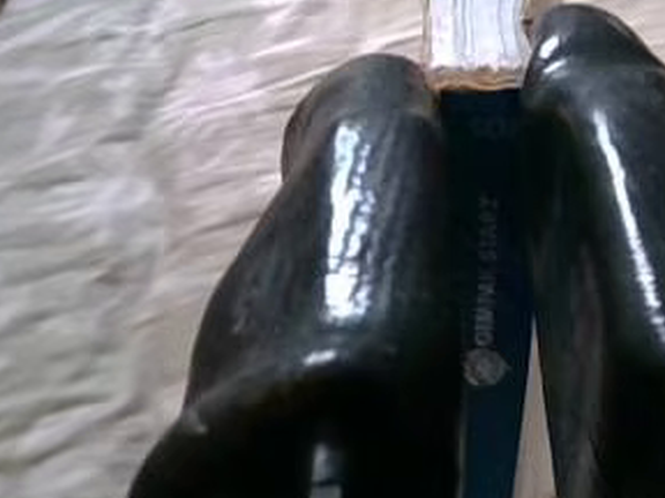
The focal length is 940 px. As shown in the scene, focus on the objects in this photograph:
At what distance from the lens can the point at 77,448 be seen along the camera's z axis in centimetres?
51.1

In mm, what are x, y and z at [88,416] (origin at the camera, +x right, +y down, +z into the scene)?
(-131, 90, 521)

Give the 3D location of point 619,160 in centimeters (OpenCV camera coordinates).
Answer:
(2.1, -0.7, 6.7)

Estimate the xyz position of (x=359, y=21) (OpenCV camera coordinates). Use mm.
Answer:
(19, -173, 692)

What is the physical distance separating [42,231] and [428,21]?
556 mm

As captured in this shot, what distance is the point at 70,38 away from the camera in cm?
75.0

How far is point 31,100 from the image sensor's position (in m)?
0.709

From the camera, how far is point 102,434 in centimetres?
51.2

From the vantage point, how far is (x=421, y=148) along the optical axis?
7.1 centimetres

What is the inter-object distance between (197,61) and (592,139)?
65.8cm

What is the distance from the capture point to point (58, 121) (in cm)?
68.8

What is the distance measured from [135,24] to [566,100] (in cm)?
71.4

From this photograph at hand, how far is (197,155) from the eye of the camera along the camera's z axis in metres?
0.636

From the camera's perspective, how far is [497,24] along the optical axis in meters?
0.097

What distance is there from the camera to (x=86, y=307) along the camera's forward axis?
570 millimetres

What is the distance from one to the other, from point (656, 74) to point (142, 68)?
26.26 inches
